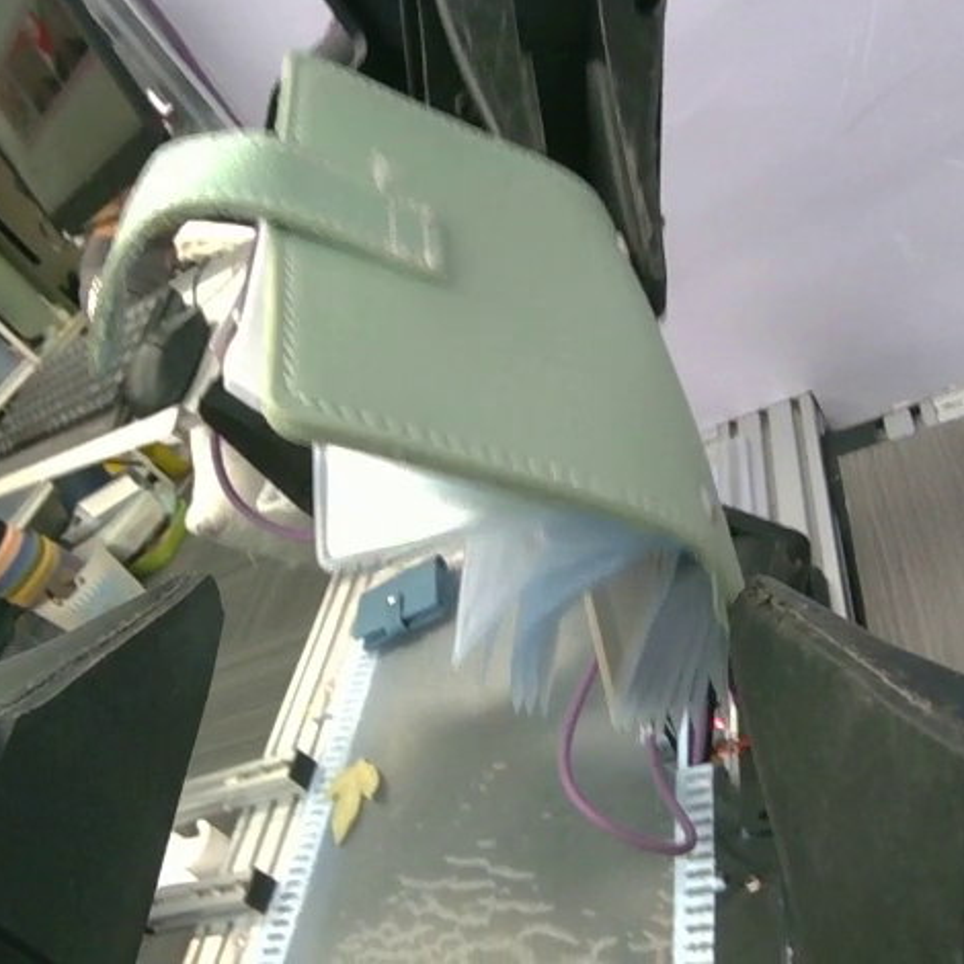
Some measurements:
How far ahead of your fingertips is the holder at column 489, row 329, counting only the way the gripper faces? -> ~22 mm
